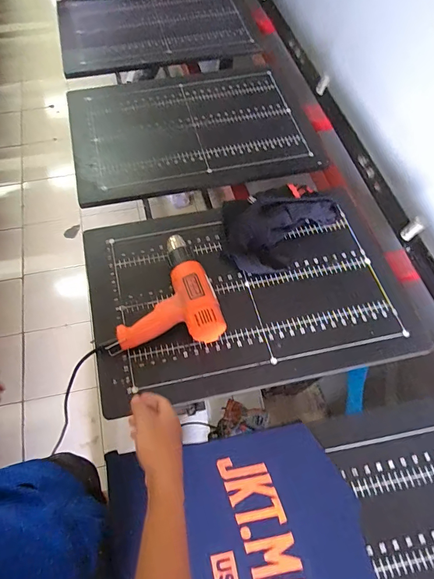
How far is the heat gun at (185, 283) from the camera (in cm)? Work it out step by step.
Edges: (178, 235), (123, 350)
Real span ≈ 23.6 cm
Apparent span = √((178 - 123)² + (350 - 235)²) = 127 px
Focal length ≈ 360 px
Distance from the camera = focal length · real span / apparent span = 360 · 23.6 / 127 = 66.9 cm
